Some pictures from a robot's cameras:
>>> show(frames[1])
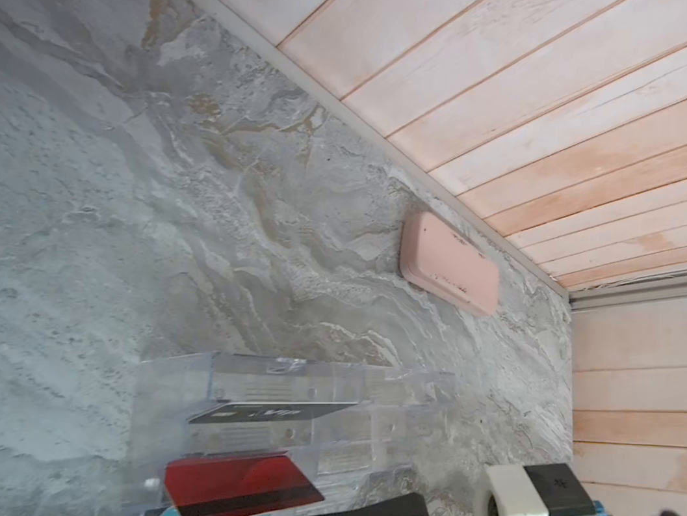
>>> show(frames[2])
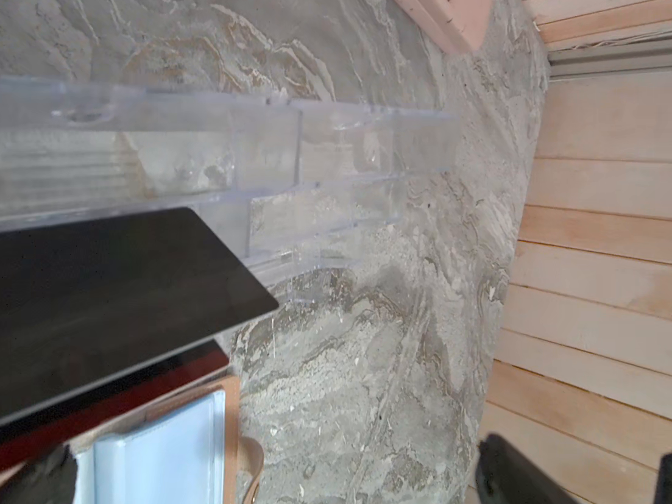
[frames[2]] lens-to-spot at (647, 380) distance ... 0.616 meters
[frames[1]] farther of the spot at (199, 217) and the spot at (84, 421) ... the spot at (199, 217)
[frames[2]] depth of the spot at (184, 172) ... 0.185 meters
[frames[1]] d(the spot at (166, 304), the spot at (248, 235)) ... 0.077 meters
